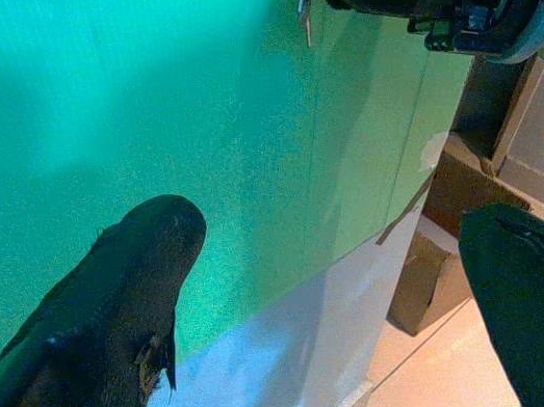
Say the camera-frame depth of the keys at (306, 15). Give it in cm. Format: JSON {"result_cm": 22.5}
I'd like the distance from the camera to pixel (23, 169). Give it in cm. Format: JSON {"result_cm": 17.4}
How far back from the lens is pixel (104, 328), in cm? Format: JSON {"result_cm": 6.2}
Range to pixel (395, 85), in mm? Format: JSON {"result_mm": 325}
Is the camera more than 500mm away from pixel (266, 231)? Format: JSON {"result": false}
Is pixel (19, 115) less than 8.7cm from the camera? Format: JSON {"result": false}
